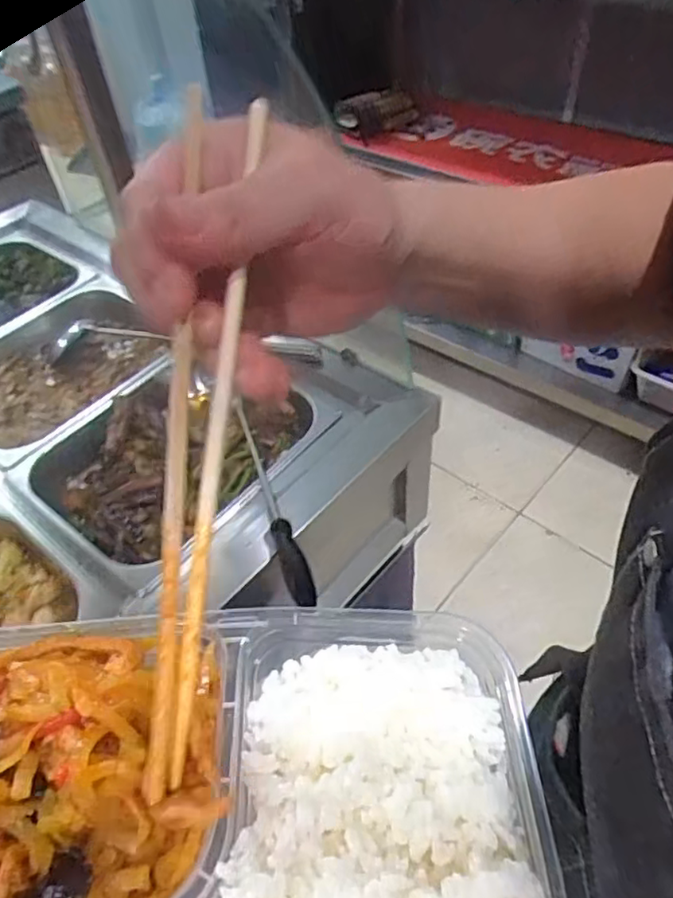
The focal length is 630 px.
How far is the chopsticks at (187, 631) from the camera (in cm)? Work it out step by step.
Endpoints: (200, 91), (154, 807)
Real span ≈ 22.5 cm
Span in pixels = sqrt((200 - 154)^2 + (807 - 91)^2) = 717 px
Distance = focal length * real span / span in pixels = 630 * 22.5 / 717 = 19.8 cm
